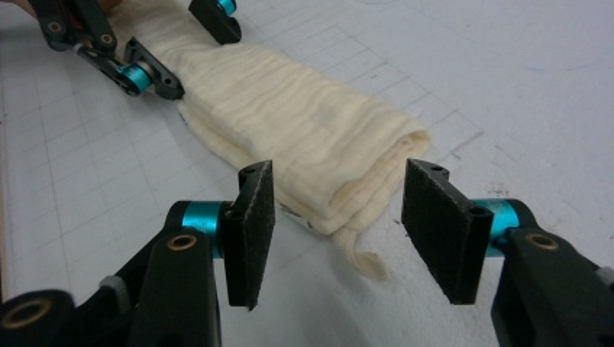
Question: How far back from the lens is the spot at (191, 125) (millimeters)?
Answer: around 189 mm

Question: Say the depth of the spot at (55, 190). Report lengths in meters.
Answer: around 0.177 m

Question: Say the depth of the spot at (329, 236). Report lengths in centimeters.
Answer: around 14.4 cm

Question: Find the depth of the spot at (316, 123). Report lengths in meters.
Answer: around 0.160 m

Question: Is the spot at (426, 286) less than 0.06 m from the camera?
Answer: no

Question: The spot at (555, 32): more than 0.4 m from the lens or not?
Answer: no

